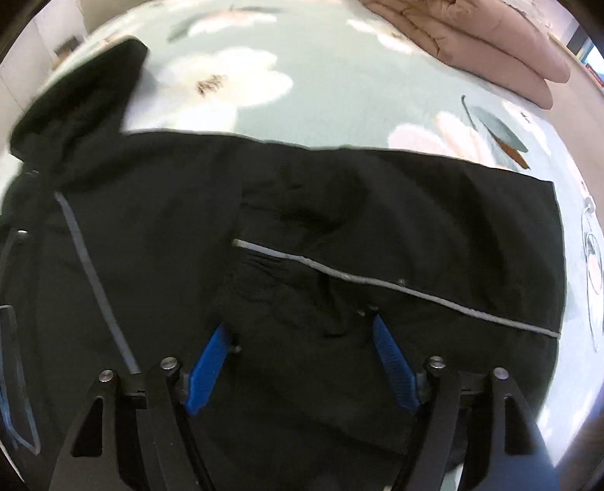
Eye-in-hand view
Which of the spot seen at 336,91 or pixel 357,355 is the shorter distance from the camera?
pixel 357,355
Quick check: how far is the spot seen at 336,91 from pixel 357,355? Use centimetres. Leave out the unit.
26.5
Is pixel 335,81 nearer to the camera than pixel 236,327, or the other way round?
pixel 236,327
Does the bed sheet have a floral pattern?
Yes, the sheet has large pale flowers on it.
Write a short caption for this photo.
Gripper jaws over a black jacket-like garment on a bed
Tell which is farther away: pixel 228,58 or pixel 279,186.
pixel 228,58
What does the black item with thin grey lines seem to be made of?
It seems to be made of fabric.
